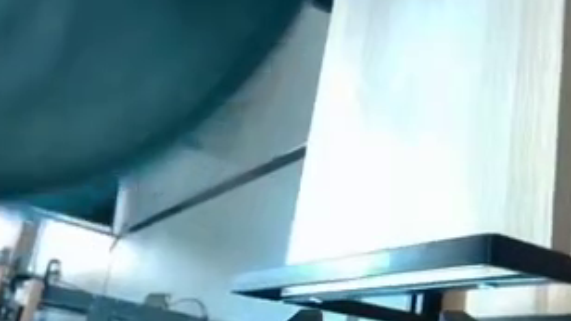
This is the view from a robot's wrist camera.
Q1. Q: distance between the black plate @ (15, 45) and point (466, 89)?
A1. 18.7 cm

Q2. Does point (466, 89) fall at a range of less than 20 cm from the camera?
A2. No

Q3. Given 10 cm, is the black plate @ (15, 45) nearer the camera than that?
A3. No

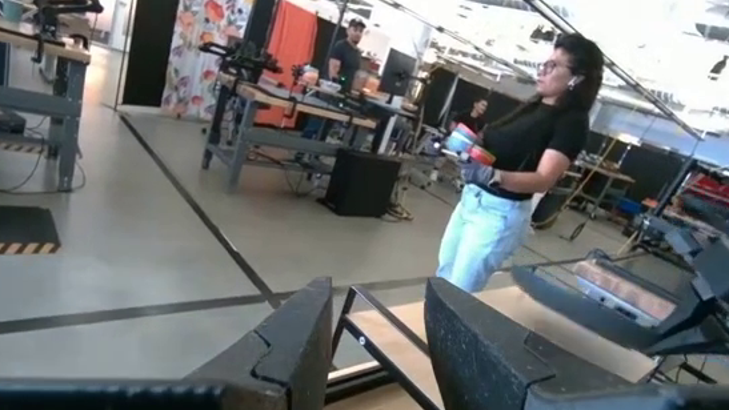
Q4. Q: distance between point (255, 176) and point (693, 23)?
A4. 493.7 cm

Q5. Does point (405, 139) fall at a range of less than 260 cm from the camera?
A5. No

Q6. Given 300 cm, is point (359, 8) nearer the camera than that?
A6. No

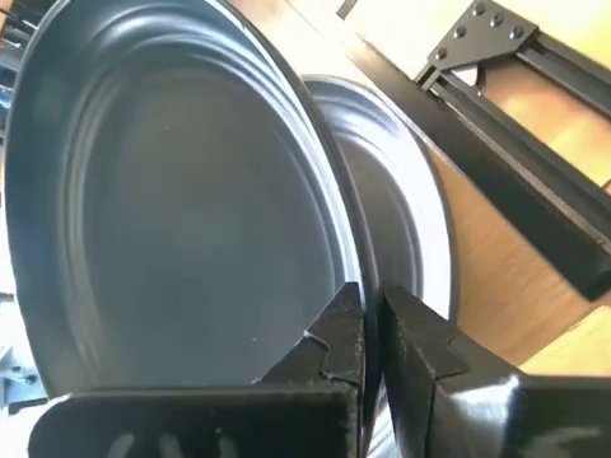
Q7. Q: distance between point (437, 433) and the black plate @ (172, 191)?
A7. 15.6 cm

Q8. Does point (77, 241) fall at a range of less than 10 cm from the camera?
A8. No

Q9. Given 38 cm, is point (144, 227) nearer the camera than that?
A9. Yes

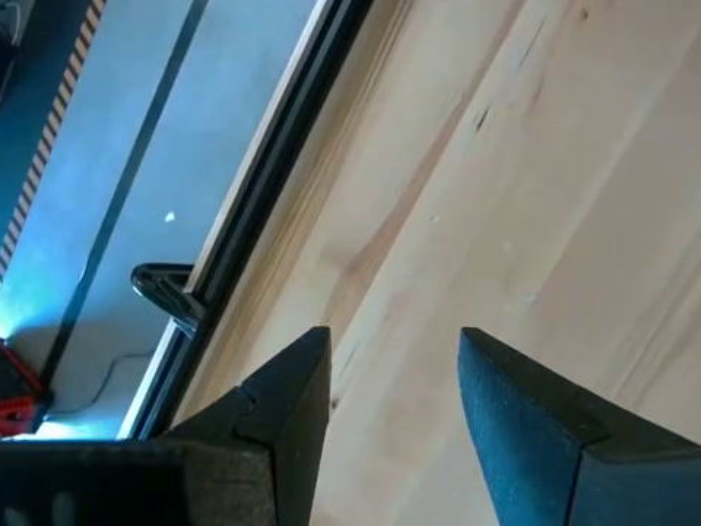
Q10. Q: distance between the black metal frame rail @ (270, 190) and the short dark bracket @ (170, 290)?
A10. 10.6 cm

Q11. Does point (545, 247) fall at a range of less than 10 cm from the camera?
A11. No

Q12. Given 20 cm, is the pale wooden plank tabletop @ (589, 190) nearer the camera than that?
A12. No

